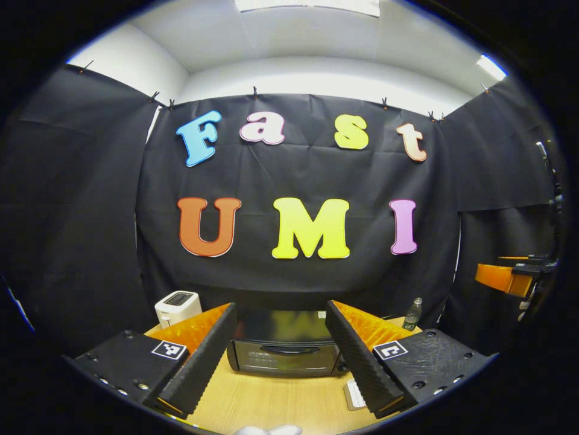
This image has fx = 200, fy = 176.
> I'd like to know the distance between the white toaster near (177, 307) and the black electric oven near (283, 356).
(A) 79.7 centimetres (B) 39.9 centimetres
(B) 39.9 centimetres
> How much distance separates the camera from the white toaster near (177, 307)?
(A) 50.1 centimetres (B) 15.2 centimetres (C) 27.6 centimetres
(A) 50.1 centimetres
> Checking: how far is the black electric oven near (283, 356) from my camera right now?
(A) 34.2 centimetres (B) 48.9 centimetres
(A) 34.2 centimetres
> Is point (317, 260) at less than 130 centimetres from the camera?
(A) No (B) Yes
(B) Yes
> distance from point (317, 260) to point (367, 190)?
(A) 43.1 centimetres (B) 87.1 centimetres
(A) 43.1 centimetres
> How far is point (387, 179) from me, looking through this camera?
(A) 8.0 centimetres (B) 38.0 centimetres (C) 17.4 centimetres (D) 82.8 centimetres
(D) 82.8 centimetres
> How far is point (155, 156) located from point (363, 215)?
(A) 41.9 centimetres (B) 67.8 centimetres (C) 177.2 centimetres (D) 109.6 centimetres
(D) 109.6 centimetres
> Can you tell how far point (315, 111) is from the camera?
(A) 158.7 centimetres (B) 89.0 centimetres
(B) 89.0 centimetres
